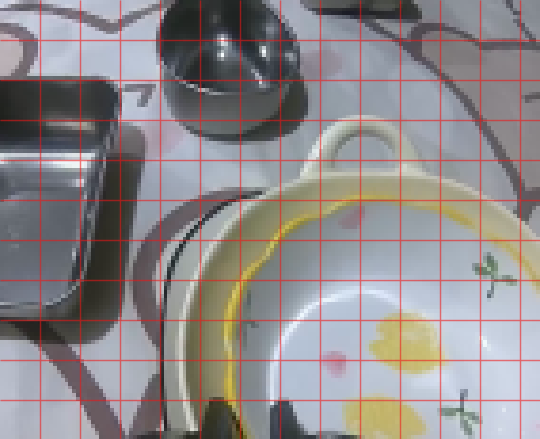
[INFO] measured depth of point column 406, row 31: 421 millimeters
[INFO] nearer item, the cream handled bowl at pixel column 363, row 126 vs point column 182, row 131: the cream handled bowl at pixel column 363, row 126
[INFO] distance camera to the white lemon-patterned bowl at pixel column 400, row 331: 230 millimeters
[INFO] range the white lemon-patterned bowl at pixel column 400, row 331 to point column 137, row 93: 221 millimeters
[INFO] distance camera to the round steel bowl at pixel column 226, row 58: 360 millimeters
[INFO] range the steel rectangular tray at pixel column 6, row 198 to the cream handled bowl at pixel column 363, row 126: 197 millimeters
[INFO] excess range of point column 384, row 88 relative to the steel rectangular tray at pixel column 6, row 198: 97 millimeters
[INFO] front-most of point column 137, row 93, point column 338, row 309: point column 338, row 309
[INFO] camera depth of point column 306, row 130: 333 millimeters
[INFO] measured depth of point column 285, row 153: 319 millimeters
